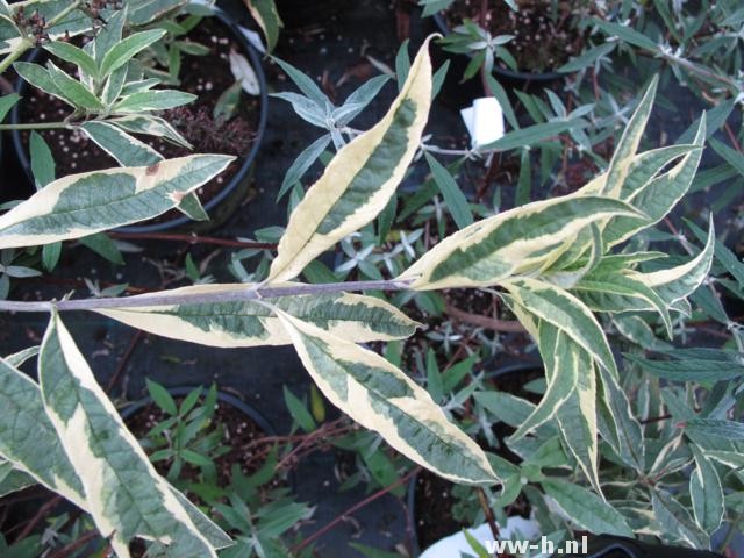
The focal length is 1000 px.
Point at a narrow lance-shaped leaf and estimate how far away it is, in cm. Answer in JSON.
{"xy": [263, 321], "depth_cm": 44.2}
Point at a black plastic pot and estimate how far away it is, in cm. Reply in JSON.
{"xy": [227, 193], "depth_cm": 65.0}
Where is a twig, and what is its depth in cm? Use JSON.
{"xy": [192, 240], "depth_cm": 56.9}
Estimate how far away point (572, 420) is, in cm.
44.9
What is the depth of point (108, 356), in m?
0.713
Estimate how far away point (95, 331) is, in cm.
71.4
